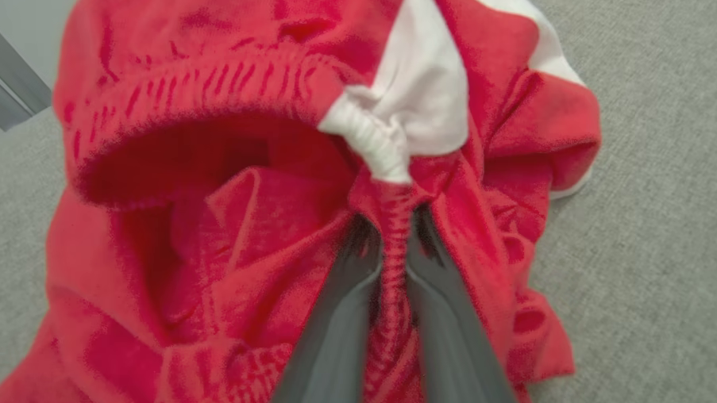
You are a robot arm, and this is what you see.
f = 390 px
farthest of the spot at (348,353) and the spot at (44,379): The spot at (44,379).
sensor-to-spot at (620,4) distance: 0.19 m.
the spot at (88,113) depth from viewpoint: 0.08 m.
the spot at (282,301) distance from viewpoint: 0.09 m.
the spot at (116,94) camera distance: 0.08 m.
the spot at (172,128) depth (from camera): 0.08 m.
